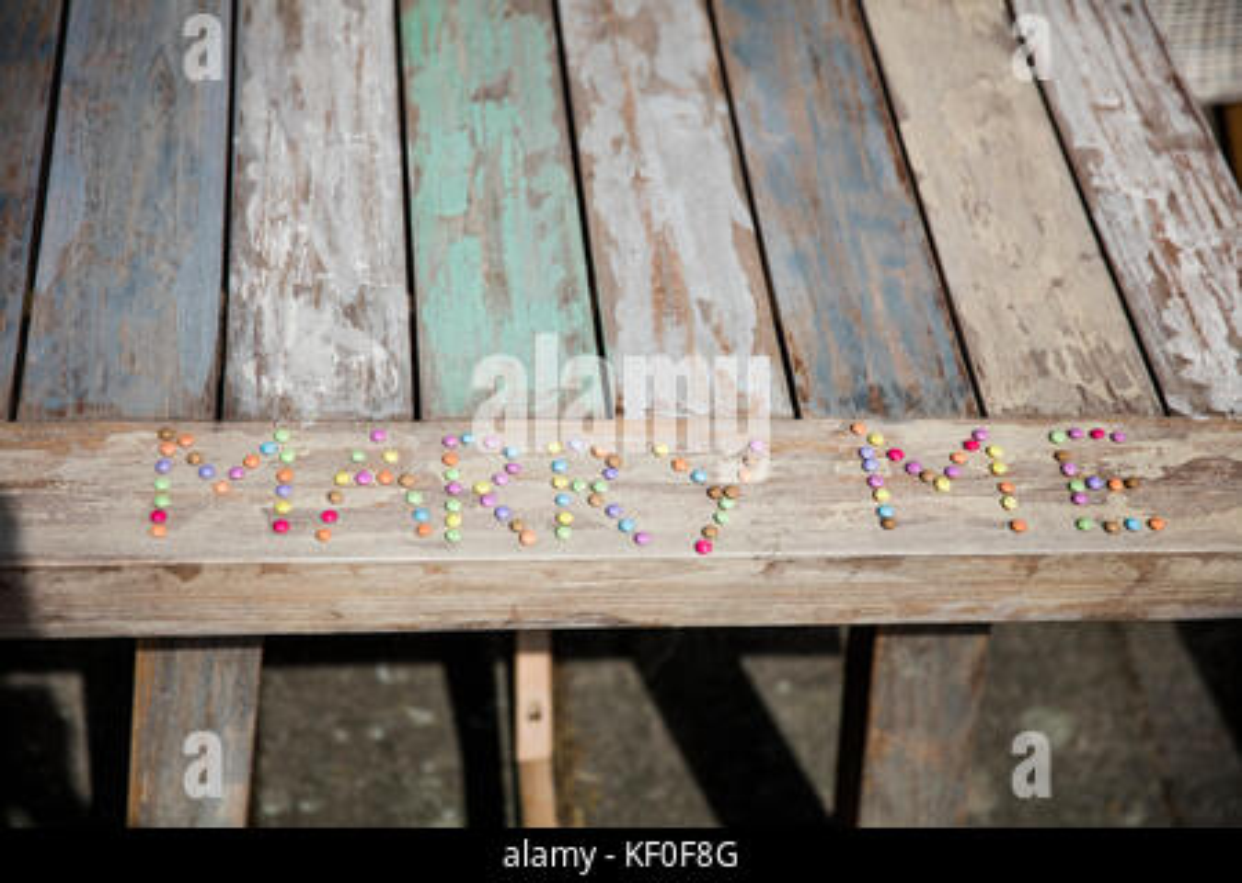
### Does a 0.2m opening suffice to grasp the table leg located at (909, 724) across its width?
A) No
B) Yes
B

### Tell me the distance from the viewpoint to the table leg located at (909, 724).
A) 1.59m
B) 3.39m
A

